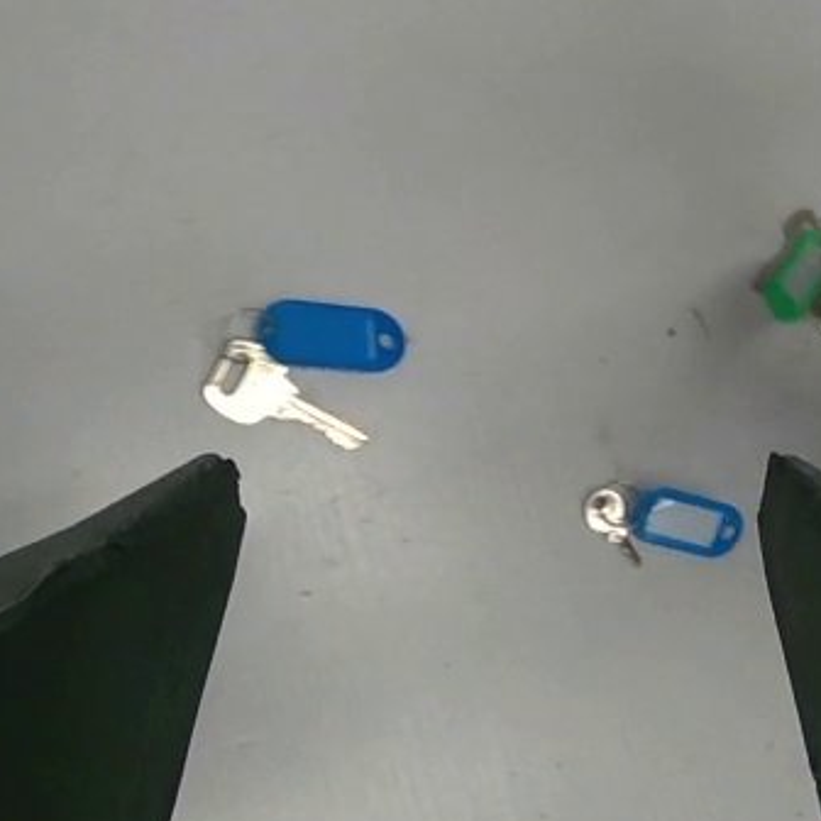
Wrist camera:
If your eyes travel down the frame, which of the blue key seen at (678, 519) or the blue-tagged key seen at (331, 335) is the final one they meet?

the blue key

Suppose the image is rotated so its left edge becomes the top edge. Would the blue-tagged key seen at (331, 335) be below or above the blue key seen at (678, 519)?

above

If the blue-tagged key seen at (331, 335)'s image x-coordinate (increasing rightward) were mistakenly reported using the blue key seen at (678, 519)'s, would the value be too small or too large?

too large

